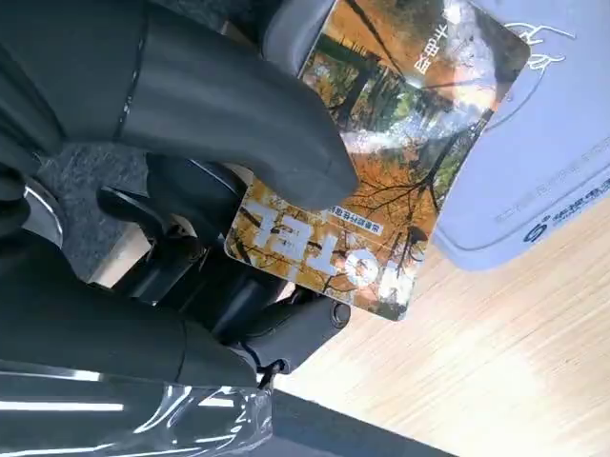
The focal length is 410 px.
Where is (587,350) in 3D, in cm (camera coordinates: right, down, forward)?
(17.8, 7.7, 25.2)

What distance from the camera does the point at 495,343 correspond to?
23.2cm

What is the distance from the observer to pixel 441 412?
0.893 ft

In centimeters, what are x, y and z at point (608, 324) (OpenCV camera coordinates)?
(18.0, 5.7, 23.7)

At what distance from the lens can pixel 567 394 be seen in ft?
0.935

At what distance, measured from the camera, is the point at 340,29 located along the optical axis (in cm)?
11.0

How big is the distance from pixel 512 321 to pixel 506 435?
148mm

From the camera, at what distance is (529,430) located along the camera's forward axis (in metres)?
0.313

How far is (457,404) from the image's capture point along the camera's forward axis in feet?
0.879

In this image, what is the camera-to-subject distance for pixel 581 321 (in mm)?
231

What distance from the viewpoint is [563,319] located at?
228 millimetres
